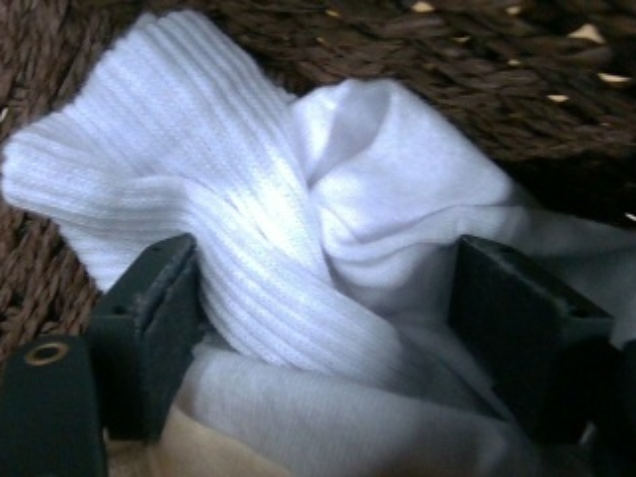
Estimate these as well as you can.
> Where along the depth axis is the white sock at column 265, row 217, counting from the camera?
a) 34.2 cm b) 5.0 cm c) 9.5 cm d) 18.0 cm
c) 9.5 cm
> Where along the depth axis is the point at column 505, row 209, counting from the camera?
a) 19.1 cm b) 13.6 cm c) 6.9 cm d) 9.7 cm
d) 9.7 cm
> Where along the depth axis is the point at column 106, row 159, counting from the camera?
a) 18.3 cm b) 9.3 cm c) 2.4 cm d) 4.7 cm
b) 9.3 cm
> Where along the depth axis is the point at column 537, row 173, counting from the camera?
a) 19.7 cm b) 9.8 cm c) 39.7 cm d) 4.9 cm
b) 9.8 cm
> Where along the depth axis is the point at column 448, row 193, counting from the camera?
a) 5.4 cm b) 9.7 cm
b) 9.7 cm
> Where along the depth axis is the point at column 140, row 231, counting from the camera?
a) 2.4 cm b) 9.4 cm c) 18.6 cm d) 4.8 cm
b) 9.4 cm
